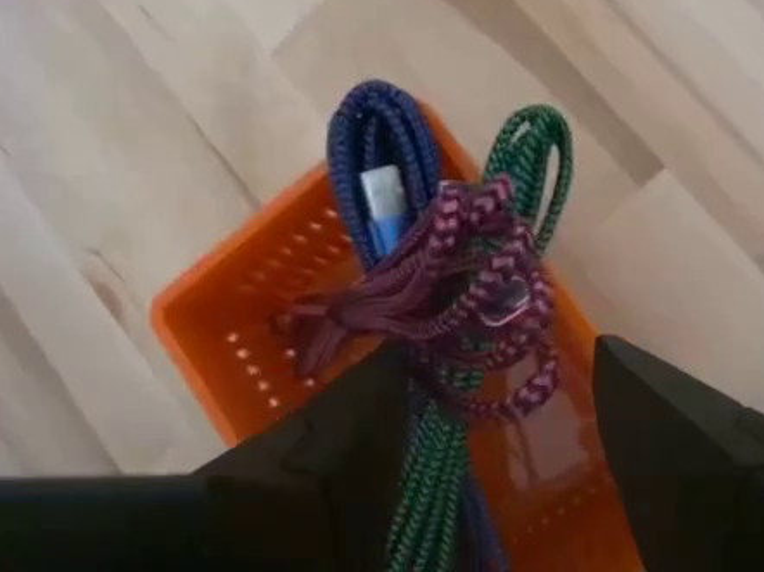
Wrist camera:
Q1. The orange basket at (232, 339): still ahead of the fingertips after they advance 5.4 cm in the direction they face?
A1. Yes.

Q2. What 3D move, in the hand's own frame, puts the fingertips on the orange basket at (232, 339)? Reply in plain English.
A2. The fingertips will meet the orange basket at (232, 339) after a gripper-frame move of 8.9 cm to the left, 3.9 cm down and 8.1 cm forward.

